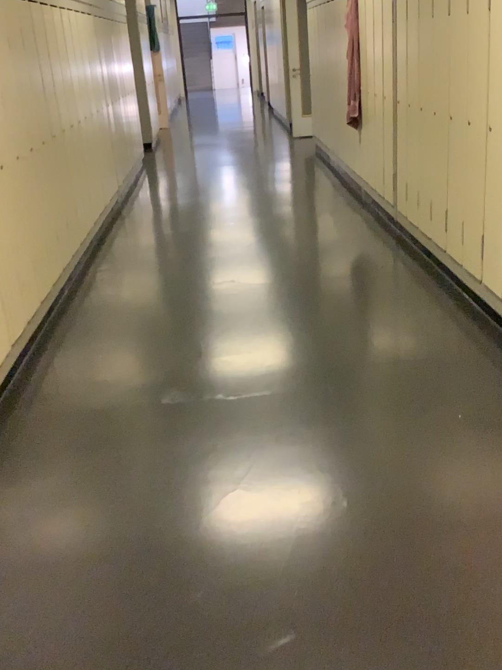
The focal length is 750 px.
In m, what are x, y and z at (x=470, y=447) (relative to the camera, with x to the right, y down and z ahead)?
(0.80, 0.41, 2.70)

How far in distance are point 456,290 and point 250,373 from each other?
1.47m

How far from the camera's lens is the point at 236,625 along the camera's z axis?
1996 mm

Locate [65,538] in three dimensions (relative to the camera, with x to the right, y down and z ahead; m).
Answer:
(-0.59, 0.65, 2.42)

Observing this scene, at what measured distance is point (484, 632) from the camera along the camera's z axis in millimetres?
1889

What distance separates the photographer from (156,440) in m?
2.97

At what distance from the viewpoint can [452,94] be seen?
3.92 m

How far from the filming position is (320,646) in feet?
6.23

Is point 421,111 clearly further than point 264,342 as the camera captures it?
Yes

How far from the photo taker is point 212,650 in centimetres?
192

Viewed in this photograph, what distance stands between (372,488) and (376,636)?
0.66 metres

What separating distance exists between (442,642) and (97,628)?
2.96 ft

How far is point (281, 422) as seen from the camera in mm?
3010

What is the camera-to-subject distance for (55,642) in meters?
1.99

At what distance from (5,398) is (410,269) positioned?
8.33ft

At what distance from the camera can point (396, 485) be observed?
8.28ft

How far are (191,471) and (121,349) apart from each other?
1.28 m

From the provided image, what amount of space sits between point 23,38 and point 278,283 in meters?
2.02

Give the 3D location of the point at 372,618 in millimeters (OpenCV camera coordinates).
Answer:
(319, 741, 1970)

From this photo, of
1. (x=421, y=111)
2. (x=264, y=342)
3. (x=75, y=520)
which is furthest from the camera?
(x=421, y=111)

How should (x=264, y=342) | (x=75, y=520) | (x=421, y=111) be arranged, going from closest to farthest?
(x=75, y=520)
(x=264, y=342)
(x=421, y=111)

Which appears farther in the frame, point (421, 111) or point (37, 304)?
point (421, 111)
